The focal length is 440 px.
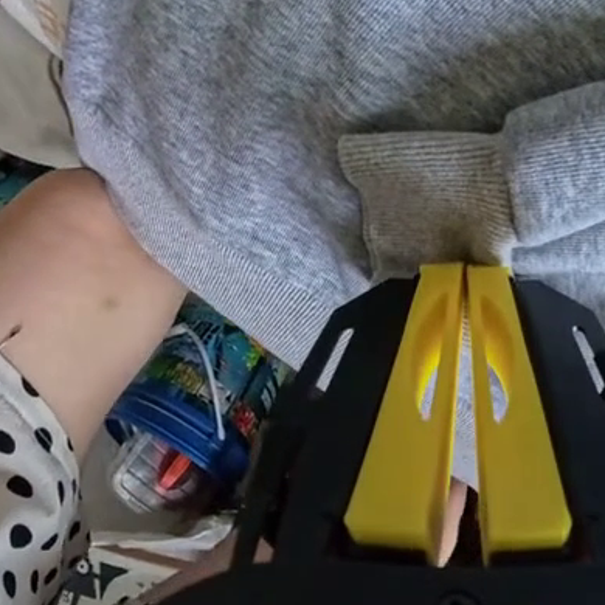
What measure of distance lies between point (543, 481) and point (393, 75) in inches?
5.07

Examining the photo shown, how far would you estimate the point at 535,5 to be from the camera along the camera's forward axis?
0.10 metres

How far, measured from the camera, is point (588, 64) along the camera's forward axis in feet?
0.33

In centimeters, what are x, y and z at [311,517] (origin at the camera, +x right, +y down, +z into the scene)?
(0.0, 3.4, 6.8)

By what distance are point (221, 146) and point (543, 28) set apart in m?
0.13

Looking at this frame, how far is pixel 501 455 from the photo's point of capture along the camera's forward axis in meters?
0.07

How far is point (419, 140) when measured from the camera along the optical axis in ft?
0.43

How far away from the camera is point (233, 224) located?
0.668 feet

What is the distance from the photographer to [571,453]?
2.42 inches

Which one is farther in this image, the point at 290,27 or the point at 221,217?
the point at 221,217

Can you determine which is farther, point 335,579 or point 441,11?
point 441,11

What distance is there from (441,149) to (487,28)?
41 millimetres

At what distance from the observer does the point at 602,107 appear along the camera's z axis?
0.293ft

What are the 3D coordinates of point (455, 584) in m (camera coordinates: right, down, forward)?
(0.016, 0.036, 0.047)

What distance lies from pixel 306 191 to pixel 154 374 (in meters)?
0.76

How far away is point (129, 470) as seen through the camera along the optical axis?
0.81 metres

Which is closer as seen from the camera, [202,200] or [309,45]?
[309,45]

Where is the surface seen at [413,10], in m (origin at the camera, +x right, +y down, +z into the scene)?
(0.028, -0.092, 0.117)

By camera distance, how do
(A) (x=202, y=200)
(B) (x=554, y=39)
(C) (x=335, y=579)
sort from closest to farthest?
1. (C) (x=335, y=579)
2. (B) (x=554, y=39)
3. (A) (x=202, y=200)

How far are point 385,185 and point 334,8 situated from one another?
6.3 cm

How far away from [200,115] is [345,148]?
71mm

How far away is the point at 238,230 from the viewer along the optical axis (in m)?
0.20

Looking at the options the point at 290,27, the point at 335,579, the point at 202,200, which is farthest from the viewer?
the point at 202,200
